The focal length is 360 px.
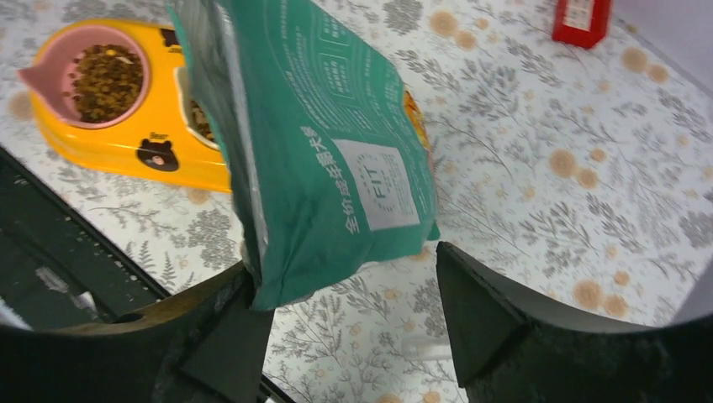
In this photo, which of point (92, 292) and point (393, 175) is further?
point (92, 292)

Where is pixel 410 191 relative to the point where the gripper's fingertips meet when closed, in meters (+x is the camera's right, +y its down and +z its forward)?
(0.035, -0.028, 0.097)

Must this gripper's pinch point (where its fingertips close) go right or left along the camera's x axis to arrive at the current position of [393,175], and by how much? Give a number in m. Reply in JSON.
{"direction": "right", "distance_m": 0.022}

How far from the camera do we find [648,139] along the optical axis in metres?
0.522

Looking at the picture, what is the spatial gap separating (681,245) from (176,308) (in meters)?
0.648

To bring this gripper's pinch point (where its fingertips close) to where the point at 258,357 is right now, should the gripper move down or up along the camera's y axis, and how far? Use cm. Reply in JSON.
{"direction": "down", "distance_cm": 3.1}

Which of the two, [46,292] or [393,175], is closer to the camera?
[393,175]

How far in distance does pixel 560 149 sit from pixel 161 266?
0.560 meters

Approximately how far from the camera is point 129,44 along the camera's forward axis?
447 mm

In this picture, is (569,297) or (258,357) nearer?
(258,357)

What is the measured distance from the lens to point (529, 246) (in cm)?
49.0

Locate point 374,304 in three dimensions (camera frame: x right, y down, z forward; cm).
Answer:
(1.9, 12.7, 46.7)

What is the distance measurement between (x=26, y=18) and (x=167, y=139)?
28.5 centimetres

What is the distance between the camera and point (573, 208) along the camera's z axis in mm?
501

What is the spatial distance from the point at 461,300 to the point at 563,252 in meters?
0.455

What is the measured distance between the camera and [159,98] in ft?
1.441

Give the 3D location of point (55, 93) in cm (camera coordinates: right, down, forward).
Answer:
(-37.5, -13.9, 44.4)

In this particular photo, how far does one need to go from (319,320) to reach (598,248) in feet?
1.282

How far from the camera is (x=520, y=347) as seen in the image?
0.071m

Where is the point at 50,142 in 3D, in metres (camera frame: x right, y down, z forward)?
(-0.396, -0.081, 0.460)

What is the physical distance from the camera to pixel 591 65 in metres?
0.532

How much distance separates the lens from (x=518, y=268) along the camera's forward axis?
1.590 ft

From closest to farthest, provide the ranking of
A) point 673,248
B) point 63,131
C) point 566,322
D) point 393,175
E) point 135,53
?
1. point 566,322
2. point 393,175
3. point 63,131
4. point 135,53
5. point 673,248

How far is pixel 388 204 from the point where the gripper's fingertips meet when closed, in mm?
67

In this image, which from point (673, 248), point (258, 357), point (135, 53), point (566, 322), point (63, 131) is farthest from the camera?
point (673, 248)

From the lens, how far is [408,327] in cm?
46.6

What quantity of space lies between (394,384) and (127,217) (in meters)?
0.401
